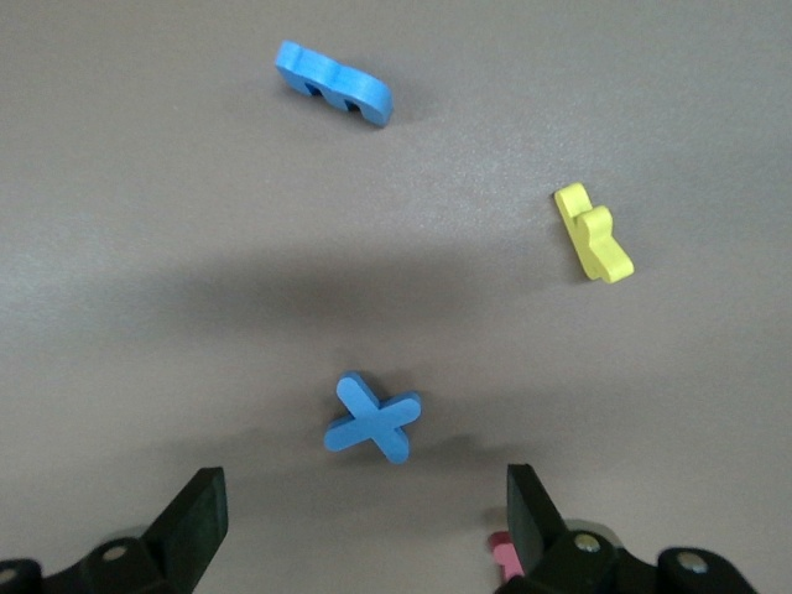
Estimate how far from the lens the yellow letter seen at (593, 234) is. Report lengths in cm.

about 15.3 centimeters

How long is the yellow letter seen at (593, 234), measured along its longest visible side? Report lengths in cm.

about 3.6 centimeters

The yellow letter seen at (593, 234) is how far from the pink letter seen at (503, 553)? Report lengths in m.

about 0.122 meters

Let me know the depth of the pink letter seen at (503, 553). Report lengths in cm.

about 18.0 centimeters

